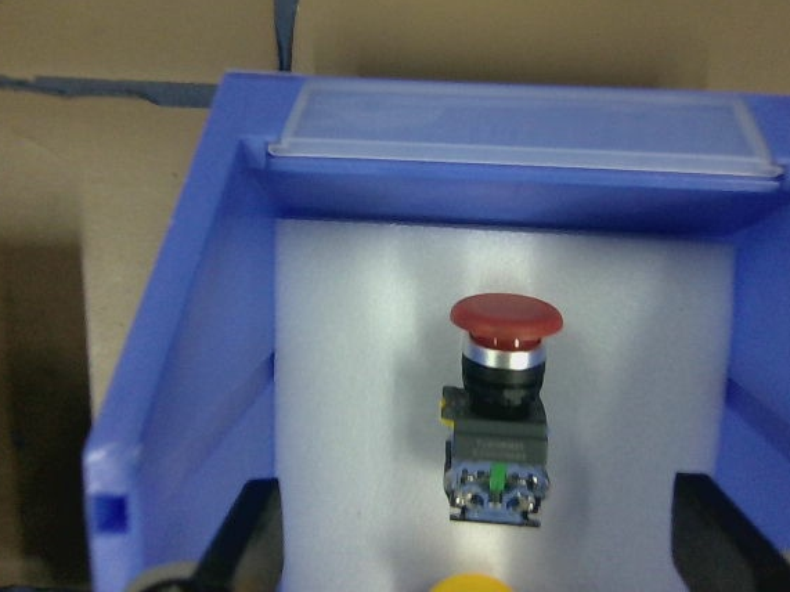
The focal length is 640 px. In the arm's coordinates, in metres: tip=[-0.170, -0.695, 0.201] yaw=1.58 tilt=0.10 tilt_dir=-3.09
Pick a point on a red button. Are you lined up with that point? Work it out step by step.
Red button: at (504, 400)
Spot straight below the gripper: (463, 434)
Offset right in the picture: about 0.013 m
Offset up in the picture: about 0.011 m
Picture right, in the arm's axes = (cos(yaw), sin(yaw)) = (cos(1.58), sin(1.58)) = (-0.009, 1.000)
Picture up, in the arm's axes = (-sin(yaw), cos(yaw)) = (-1.000, -0.009)
Move = offset right * picture right + offset up * picture up = 0.013 * (-0.009, 1.000) + 0.011 * (-1.000, -0.009) = (-0.011, 0.013) m
Target = tip + move = (-0.170, -0.695) + (-0.011, 0.013) = (-0.181, -0.682) m
Length of the move = sqrt((-0.011)^2 + 0.013^2) = 0.017 m
Lined up (within 0.02 m)? 0.017 < 0.02, so yes
